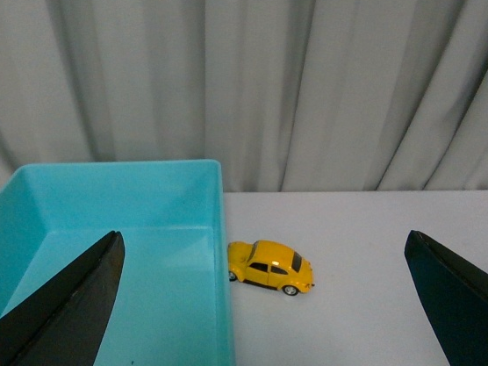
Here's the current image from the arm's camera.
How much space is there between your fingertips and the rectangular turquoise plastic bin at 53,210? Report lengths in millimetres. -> 418 millimetres
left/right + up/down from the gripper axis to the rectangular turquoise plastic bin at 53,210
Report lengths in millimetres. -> 231 millimetres left and 209 millimetres down
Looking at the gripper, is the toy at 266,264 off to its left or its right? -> Right
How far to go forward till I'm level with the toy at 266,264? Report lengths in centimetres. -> 19.4 centimetres
